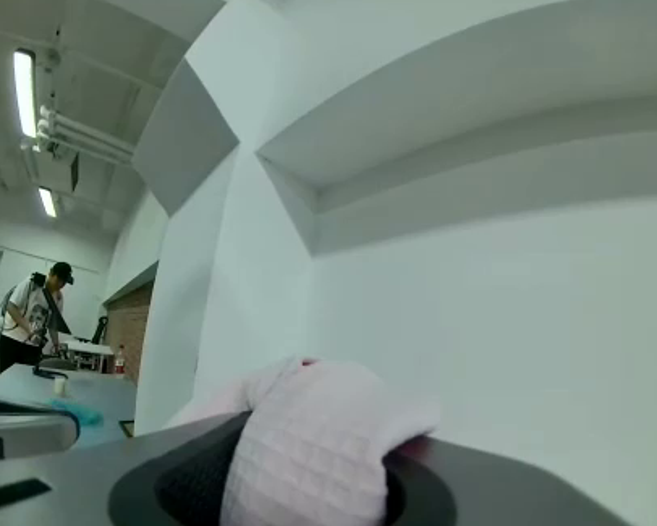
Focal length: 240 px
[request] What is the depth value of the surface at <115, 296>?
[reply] ~220.9 centimeters.
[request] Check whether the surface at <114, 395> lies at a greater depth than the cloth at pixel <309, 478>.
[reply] Yep.
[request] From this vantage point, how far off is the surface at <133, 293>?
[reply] ~171.8 centimeters.
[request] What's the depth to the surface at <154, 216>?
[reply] ~117.6 centimeters.
